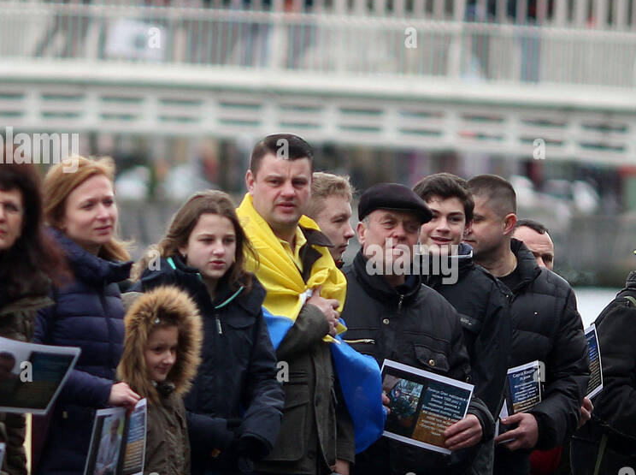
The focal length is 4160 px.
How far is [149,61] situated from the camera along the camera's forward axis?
62589 millimetres

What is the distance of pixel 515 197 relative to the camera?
16.9 metres

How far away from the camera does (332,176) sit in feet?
52.9

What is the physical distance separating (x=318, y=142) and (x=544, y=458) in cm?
4908

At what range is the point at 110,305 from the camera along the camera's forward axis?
1313cm

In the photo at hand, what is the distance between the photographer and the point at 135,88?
63.5 metres

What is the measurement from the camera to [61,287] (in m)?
12.9

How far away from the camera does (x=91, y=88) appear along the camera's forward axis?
63260 mm

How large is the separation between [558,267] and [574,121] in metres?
7.95

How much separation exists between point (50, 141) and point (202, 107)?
3938cm

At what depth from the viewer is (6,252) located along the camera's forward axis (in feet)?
40.8

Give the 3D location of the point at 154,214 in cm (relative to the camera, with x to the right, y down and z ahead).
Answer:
(-266, -37, 6765)

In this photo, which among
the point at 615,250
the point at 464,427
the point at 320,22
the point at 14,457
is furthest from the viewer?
the point at 615,250

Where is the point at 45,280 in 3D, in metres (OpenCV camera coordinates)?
(-0.82, 0.13, 12.51)

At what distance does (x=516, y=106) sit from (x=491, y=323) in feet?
155

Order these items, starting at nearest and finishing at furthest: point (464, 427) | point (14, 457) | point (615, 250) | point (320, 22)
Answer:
point (14, 457)
point (464, 427)
point (320, 22)
point (615, 250)

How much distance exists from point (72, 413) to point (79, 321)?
290 millimetres

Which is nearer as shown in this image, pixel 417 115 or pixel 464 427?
pixel 464 427

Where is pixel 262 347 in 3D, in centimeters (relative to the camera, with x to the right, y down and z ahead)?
(-19, 37, 1414)

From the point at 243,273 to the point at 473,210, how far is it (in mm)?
2198

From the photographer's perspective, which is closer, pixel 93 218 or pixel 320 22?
pixel 93 218

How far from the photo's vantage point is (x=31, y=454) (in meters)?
12.8
